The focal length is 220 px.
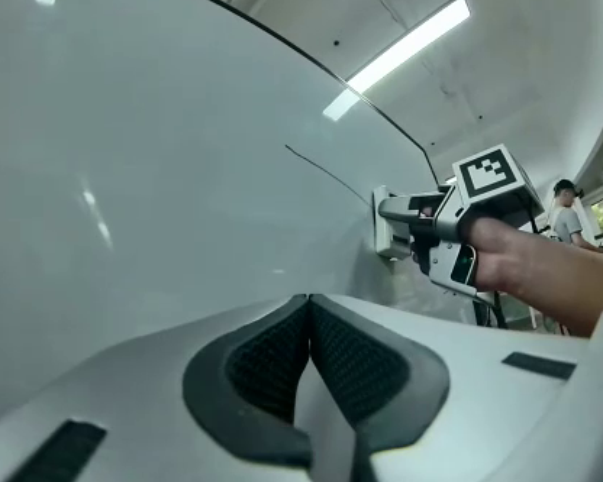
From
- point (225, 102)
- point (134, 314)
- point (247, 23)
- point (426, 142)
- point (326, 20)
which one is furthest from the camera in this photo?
point (426, 142)

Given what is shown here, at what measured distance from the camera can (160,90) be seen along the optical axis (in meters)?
0.16

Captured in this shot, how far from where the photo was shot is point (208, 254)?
0.17m

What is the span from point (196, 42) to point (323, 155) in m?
0.25

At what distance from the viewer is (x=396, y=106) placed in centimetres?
248.4

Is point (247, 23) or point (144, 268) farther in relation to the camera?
point (247, 23)

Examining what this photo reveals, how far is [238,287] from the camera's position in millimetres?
183

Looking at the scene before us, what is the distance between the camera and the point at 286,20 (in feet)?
4.70

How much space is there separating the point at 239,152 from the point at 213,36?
21.3 cm

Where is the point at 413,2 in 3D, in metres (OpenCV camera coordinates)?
(1.062, -2.103, 1.108)

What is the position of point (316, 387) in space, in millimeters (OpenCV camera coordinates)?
(14, 138, 194)

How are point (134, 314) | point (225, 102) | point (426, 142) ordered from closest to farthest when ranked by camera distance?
point (134, 314) < point (225, 102) < point (426, 142)

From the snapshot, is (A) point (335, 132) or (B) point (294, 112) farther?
(A) point (335, 132)

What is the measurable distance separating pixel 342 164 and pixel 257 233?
0.683 ft

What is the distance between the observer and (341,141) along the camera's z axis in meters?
0.36

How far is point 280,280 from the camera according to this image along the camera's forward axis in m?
0.21

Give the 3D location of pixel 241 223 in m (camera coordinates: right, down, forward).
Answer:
(-0.056, -0.015, 0.198)

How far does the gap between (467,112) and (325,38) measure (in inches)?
100.51

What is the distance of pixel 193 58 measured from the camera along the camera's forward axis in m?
0.20

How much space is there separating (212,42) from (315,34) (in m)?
2.32

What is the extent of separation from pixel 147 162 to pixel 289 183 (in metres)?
0.15

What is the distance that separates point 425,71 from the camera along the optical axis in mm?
1916
